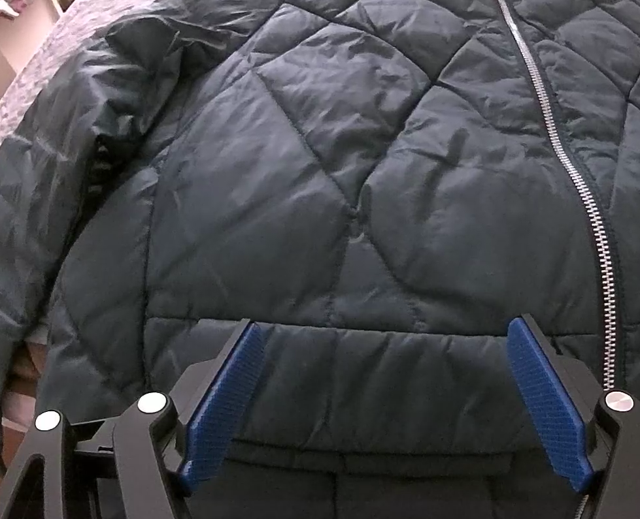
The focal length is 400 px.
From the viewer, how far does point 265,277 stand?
0.164 metres

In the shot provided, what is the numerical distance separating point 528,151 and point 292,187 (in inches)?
4.69

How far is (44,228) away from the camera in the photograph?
0.199 metres

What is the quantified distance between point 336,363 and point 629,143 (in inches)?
7.94

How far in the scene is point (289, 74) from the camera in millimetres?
217

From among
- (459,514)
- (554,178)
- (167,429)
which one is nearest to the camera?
(167,429)

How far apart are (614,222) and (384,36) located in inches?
7.22

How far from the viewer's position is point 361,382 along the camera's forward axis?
0.472 ft

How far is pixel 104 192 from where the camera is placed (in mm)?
200

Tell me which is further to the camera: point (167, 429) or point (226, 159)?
point (226, 159)

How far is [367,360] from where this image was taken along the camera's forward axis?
0.479 feet

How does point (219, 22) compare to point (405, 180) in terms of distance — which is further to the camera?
point (219, 22)

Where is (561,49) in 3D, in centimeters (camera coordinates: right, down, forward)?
(16.9, -15.0, 21.8)

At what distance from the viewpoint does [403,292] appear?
0.154 meters

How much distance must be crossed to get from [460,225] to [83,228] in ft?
0.642

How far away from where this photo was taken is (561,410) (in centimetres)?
6.9

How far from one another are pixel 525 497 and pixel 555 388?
0.098 metres

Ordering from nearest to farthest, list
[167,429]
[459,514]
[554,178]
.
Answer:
1. [167,429]
2. [459,514]
3. [554,178]

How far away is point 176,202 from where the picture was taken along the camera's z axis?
0.609ft

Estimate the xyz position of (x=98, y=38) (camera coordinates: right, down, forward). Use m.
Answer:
(-0.178, -0.160, 0.236)

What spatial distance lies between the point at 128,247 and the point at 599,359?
222 millimetres

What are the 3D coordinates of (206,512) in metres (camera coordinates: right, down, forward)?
(-0.054, 0.111, 0.145)

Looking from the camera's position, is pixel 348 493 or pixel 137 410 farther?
pixel 348 493
